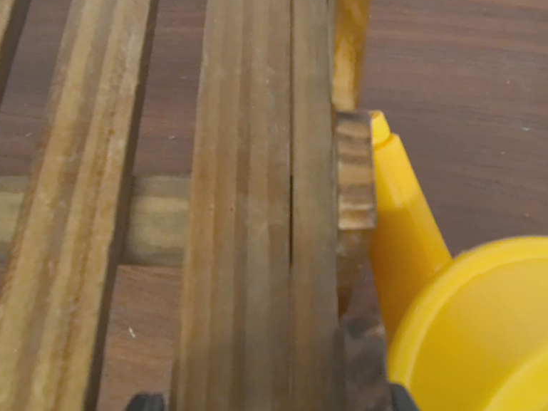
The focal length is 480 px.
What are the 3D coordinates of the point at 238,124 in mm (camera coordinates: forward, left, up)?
(105, 8, 17)

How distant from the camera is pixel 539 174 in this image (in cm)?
26.8

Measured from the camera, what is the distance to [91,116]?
0.109 meters

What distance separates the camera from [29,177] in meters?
0.105

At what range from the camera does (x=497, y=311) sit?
12.5 cm

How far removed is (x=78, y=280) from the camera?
0.094 metres

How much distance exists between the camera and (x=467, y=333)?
0.124 meters

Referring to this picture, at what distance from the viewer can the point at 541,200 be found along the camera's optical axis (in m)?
0.264

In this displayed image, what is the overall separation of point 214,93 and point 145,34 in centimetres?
2.6

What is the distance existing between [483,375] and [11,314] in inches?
4.08

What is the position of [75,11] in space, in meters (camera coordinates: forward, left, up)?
(0.119, 0.052, 0.048)

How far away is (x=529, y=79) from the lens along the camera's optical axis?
287 millimetres

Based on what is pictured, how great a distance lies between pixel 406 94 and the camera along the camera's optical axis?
28.9cm

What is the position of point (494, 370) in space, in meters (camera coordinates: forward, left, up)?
(0.118, -0.051, -0.035)
